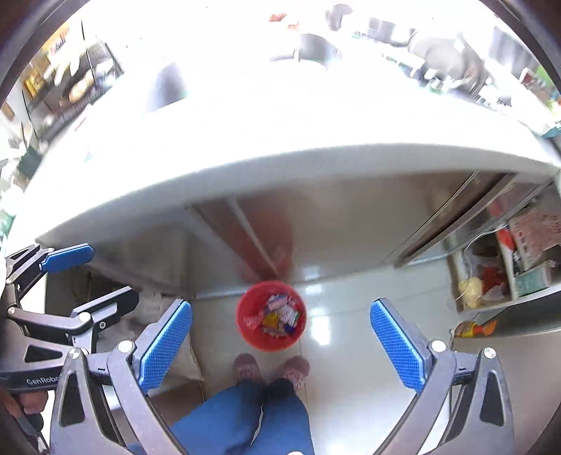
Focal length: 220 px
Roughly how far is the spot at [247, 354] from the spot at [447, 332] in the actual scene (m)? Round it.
0.92 metres
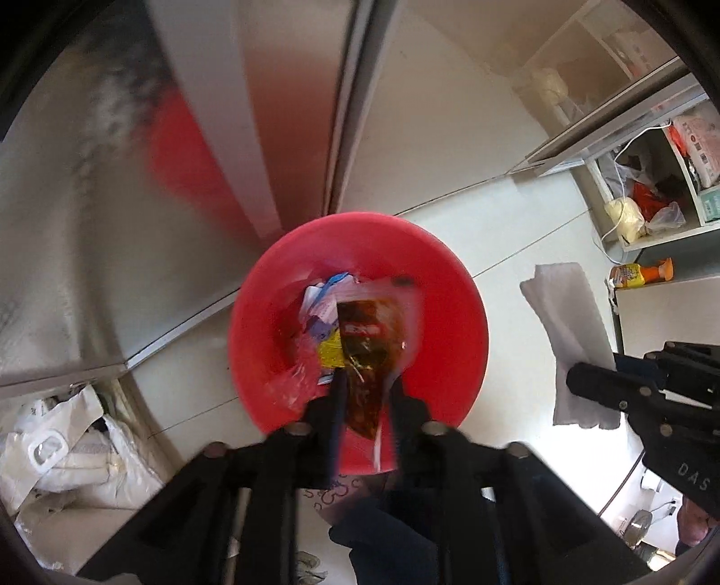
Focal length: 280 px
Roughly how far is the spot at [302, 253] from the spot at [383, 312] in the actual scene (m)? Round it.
0.15 metres
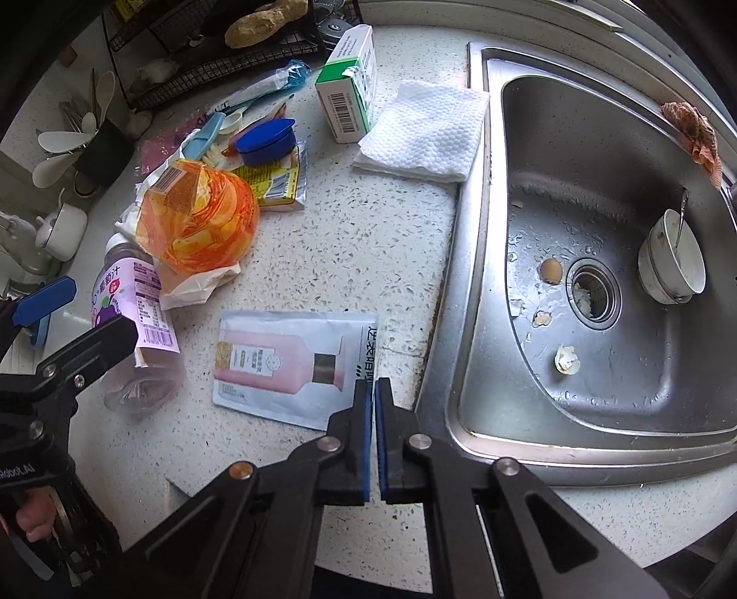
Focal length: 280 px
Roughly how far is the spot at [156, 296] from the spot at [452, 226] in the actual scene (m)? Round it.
0.19 metres
